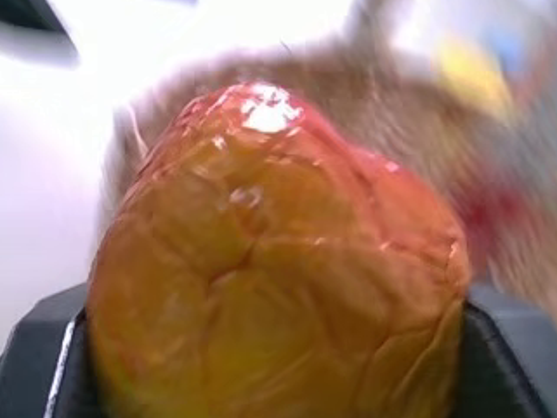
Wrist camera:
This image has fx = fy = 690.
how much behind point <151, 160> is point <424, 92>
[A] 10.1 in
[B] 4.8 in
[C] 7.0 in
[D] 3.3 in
[A]
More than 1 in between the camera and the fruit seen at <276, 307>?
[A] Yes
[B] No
[A]
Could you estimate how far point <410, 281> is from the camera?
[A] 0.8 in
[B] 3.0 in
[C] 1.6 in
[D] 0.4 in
[B]
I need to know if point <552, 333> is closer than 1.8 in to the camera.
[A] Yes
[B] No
[B]
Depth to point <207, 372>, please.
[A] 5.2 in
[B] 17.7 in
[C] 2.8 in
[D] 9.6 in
[C]
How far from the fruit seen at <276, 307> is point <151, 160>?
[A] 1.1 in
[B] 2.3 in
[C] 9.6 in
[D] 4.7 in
[A]
